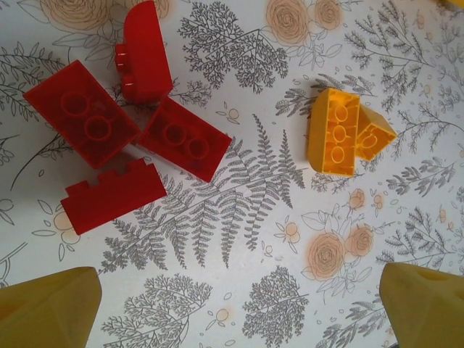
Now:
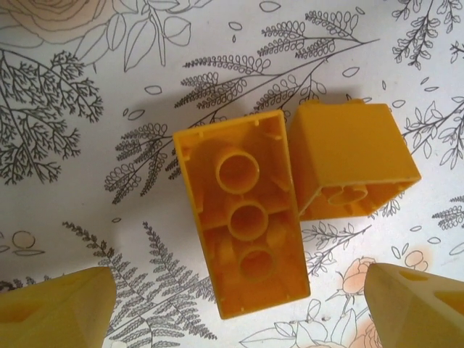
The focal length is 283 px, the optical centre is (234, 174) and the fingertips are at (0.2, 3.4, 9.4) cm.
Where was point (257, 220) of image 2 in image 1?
[342, 135]
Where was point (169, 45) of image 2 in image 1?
[315, 64]
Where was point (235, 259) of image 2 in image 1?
[330, 149]
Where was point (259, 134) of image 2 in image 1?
[350, 104]
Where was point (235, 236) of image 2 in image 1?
[334, 138]
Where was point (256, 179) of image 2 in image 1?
[346, 118]
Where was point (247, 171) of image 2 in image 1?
[343, 114]
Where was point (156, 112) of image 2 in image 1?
[304, 86]
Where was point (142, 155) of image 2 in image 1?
[293, 99]
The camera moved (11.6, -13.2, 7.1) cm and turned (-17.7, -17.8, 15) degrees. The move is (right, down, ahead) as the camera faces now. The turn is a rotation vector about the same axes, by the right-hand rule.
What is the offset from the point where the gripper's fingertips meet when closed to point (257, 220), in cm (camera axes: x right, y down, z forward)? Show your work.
In image 1: (342, 135)
Lens distortion: small
Corrected for the turn = (342, 135) rotated by (17.7, 17.8, -15) degrees = (450, -32)
Disparity in y = -32 - 220 = -252 px
Pixels from centre = -32 - 174 = -206 px
Depth = (focal length × move down - pixels from centre × move ahead) / disparity = (283 × (-13.2) - (-206) × 7.1) / (-252) = (-3735.6 - (-1462.6)) / (-252) = -2273 / (-252) = 9.0 cm
Right of the camera = (x - centre x) × depth / focal length = (257 - 234) × 9.0 / 283 = 0.7 cm
Down from the camera = (y - centre y) × depth / focal length = (220 - 174) × 9.0 / 283 = 1.5 cm
From the fingertips = (right, down, depth) - fingertips = (0.7, 1.5, 9.0) - (0.2, 3.4, 9.4) = (0.5, -1.9, -0.4) cm
Between the fingers? no
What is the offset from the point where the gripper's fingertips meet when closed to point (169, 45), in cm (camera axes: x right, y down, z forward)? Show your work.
In image 1: (315, 64)
Lens distortion: small
Corrected for the turn = (315, 64) rotated by (17.7, 17.8, -15) degrees = (395, -125)
Disparity in x = 395 - 169 = 226 px
Pixels from centre = 395 - 234 = 161 px
Depth = (focal length × move right - pixels from centre × move ahead) / disparity = (283 × 11.6 - 161 × 7.1) / 226 = (3282.8 - 1143.1) / 226 = 2139.7 / 226 = 9.5 cm
Right of the camera = (x - centre x) × depth / focal length = (169 - 234) × 9.5 / 283 = -2.2 cm
Down from the camera = (y - centre y) × depth / focal length = (45 - 174) × 9.5 / 283 = -4.3 cm
From the fingertips = (right, down, depth) - fingertips = (-2.2, -4.3, 9.5) - (0.2, 3.4, 9.4) = (-2.4, -7.7, 0.1) cm
Between the fingers? no
